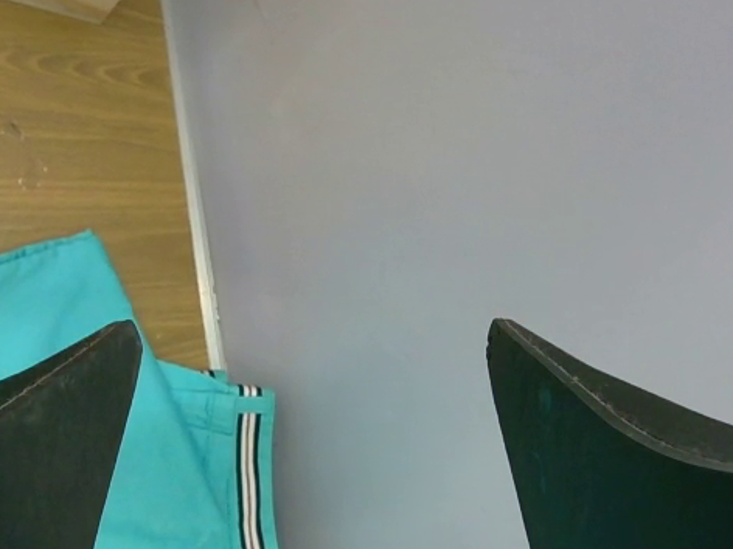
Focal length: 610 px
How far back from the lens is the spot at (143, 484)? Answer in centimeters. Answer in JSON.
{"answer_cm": 39.1}
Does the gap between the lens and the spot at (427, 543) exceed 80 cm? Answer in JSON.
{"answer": false}
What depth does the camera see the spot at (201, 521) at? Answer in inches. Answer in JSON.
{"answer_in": 15.8}
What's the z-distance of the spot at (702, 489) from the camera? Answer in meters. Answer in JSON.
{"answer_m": 0.064}
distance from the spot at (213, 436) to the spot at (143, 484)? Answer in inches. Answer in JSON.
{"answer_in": 2.3}
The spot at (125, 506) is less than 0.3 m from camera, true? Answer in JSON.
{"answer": false}
